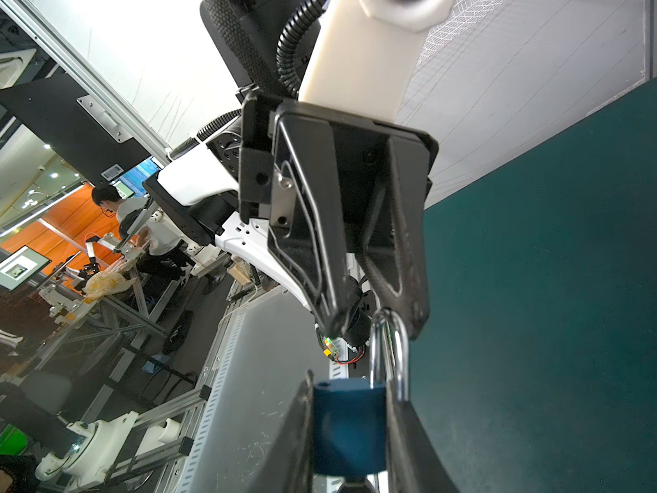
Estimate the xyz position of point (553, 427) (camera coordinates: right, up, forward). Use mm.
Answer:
(260, -196, 304)

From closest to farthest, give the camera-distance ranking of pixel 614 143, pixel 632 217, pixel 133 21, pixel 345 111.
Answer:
1. pixel 345 111
2. pixel 632 217
3. pixel 614 143
4. pixel 133 21

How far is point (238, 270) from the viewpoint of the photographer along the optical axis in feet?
3.32

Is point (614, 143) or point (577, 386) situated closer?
point (577, 386)

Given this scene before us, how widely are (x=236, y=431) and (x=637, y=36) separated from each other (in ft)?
3.73

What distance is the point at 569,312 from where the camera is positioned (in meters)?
0.36

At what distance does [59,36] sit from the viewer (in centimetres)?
56.9

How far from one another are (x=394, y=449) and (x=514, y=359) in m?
0.40

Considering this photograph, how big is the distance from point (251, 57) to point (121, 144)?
0.75m

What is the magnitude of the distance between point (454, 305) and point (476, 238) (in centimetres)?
15.2

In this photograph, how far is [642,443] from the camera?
0.26m

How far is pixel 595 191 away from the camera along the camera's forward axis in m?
0.45

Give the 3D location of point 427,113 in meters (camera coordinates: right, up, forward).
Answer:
(0.230, 0.288, 0.613)

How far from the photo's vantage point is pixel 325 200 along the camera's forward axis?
100 millimetres

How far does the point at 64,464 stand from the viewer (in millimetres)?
734

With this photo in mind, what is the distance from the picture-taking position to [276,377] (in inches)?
25.30

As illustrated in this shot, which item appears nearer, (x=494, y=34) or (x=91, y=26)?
(x=494, y=34)
